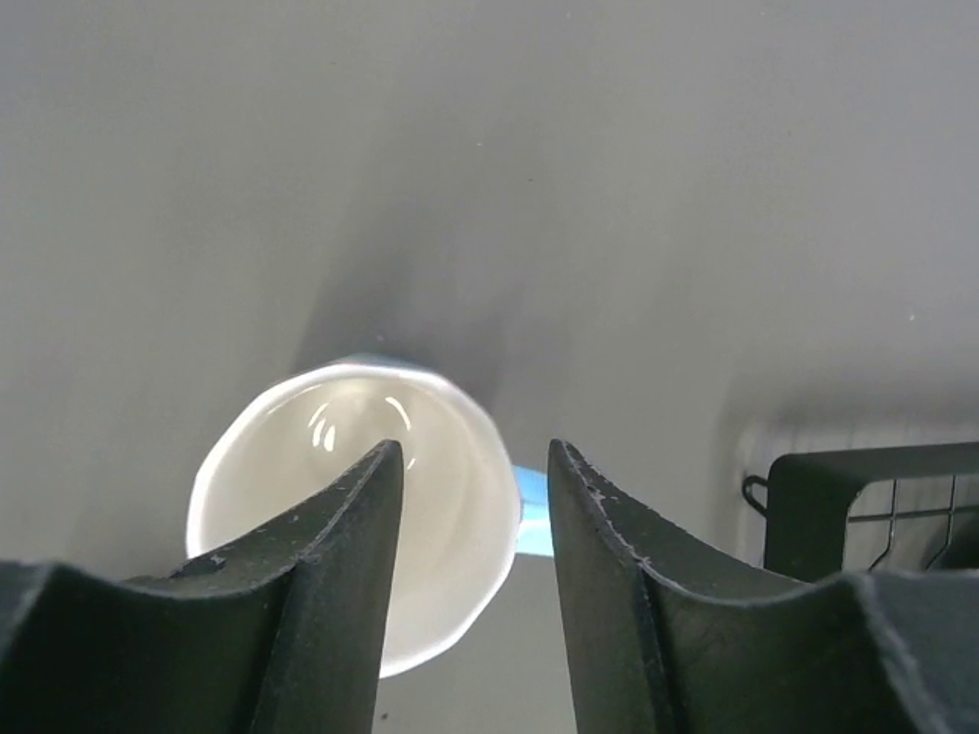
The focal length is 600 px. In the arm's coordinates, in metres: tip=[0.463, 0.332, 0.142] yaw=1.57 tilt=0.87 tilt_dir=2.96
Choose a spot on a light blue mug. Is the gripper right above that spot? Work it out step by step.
Light blue mug: at (474, 513)
Going straight down, the gripper lands at: (472, 451)
Gap right in the image ≈ 0.003 m
Gap up in the image ≈ -0.018 m
Image right, in the arm's axes = (cos(yaw), sin(yaw)) = (cos(1.57), sin(1.57)) = (0.001, 1.000)
Image up, in the arm's axes = (-sin(yaw), cos(yaw)) = (-1.000, 0.001)
Move = gap right · image right + gap up · image up = 0.003 · (0.001, 1.000) + (-0.018) · (-1.000, 0.001) = (0.018, 0.003) m
Target = tip + move = (0.463, 0.332) + (0.018, 0.003) = (0.481, 0.335) m
Length of the move = √(0.018² + 0.003²) = 0.018 m
Lined up (within 0.02 m)? 0.018 < 0.02, so yes
